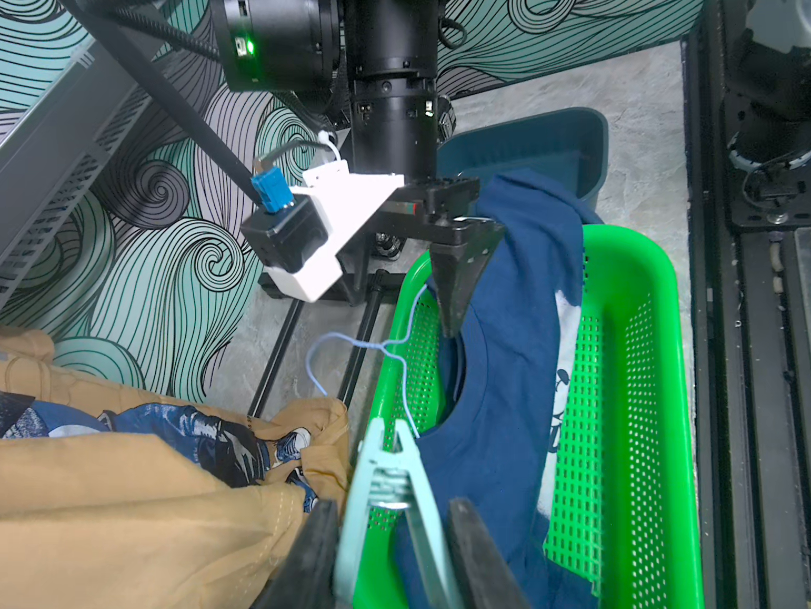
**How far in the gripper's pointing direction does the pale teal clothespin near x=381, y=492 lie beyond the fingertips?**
1.2 cm

